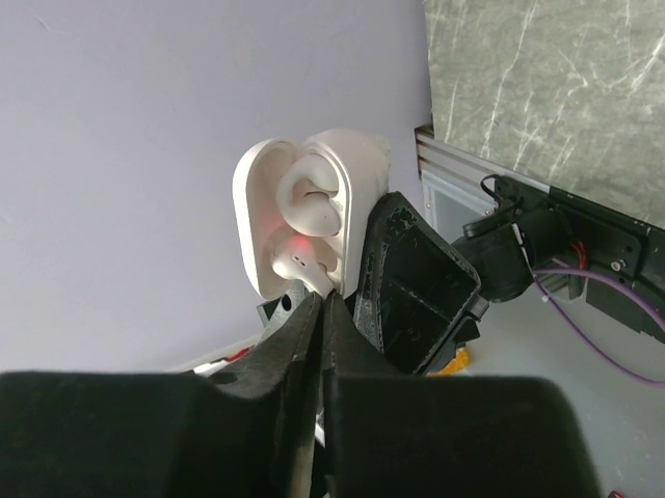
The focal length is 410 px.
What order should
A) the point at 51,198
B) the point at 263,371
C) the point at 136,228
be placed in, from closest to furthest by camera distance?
1. the point at 263,371
2. the point at 51,198
3. the point at 136,228

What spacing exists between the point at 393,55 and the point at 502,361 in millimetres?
554

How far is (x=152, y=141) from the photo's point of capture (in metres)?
0.544

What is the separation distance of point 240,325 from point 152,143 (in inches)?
13.98

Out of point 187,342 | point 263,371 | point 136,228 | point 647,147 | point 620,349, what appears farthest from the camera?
point 187,342

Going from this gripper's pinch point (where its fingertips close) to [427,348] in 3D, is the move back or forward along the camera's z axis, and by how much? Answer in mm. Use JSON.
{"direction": "forward", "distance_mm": 37}

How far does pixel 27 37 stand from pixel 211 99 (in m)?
0.202

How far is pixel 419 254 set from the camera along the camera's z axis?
159 mm

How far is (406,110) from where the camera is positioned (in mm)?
664

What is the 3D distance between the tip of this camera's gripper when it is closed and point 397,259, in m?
0.030

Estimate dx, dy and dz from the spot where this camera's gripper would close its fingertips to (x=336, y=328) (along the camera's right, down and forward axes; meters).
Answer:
(0.004, 0.002, -0.048)

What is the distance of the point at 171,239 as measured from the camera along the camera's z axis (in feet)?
2.036

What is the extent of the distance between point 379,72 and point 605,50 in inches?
12.86

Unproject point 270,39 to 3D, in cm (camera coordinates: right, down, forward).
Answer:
(-9.2, -27.6, 54.1)

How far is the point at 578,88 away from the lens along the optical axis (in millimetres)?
394

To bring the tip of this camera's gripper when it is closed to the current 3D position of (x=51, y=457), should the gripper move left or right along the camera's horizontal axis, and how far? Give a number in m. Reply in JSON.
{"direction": "left", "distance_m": 0.016}

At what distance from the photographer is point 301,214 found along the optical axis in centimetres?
12.6

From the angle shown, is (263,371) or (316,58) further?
(316,58)

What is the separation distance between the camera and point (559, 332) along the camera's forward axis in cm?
55.6

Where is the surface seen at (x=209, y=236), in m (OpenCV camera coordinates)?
(-0.205, -0.017, 0.642)

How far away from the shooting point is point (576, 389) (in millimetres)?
32

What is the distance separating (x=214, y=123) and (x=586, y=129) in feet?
1.483

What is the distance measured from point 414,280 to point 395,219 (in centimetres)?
3.9

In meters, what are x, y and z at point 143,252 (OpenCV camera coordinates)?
(-0.295, 0.009, 0.613)

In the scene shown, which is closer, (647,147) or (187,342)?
(647,147)

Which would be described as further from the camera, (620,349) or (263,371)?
(620,349)

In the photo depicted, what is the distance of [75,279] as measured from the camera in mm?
592
